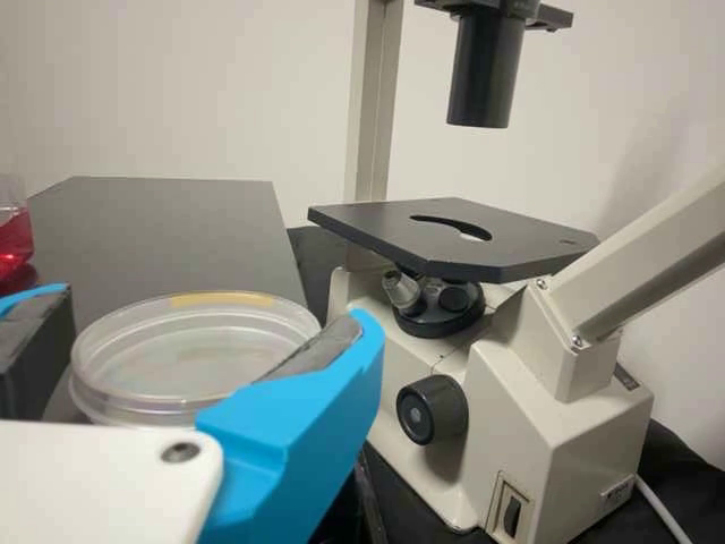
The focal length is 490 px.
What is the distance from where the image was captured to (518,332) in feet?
1.08

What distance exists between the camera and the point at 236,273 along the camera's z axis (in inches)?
13.03

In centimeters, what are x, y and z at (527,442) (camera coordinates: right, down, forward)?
(9.9, 10.4, 30.0)

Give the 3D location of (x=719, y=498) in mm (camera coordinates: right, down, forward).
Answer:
(262, 167, 365)

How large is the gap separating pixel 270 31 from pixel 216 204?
0.61 meters

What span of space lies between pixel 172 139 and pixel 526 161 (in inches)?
28.69

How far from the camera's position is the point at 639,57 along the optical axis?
1.604ft

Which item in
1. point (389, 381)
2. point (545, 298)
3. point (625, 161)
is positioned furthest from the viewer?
point (625, 161)

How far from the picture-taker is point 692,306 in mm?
476

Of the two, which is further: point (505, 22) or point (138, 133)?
point (138, 133)

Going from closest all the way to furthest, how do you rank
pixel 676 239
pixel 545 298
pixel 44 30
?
pixel 676 239
pixel 545 298
pixel 44 30

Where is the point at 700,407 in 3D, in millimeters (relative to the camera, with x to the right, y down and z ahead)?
(320, 130, 474)

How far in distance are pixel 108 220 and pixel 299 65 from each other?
69.3 cm

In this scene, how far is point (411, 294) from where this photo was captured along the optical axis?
0.38m

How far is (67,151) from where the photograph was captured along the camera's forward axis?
3.314ft

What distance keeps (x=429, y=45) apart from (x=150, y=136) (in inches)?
23.09

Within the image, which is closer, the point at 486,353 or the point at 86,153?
the point at 486,353

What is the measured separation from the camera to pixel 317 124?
3.466 feet

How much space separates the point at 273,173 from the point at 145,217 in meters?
0.65

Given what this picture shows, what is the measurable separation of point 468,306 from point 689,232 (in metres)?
0.17

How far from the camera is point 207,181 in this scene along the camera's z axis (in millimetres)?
654

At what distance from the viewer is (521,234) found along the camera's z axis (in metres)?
0.39

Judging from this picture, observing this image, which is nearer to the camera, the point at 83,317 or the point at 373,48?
the point at 83,317
